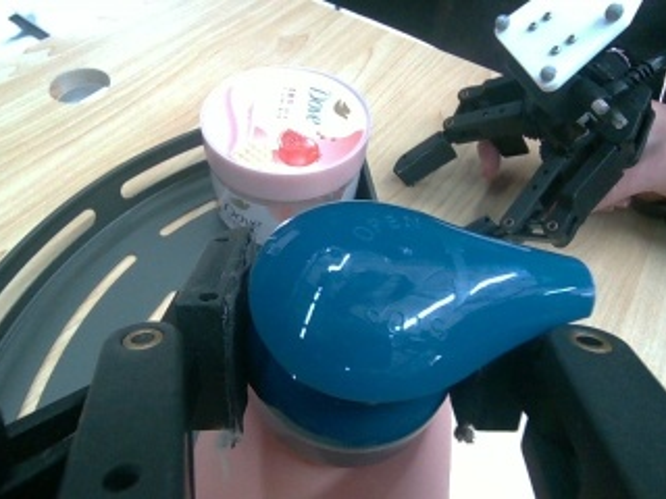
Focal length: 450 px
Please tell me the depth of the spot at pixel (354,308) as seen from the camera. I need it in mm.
72mm.
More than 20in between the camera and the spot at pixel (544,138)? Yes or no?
No.
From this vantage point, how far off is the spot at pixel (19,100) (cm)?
34.9cm.
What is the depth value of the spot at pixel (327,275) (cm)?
7.5cm.
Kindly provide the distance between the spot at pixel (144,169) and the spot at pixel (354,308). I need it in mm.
245mm.
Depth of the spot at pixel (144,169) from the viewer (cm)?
27.6cm.
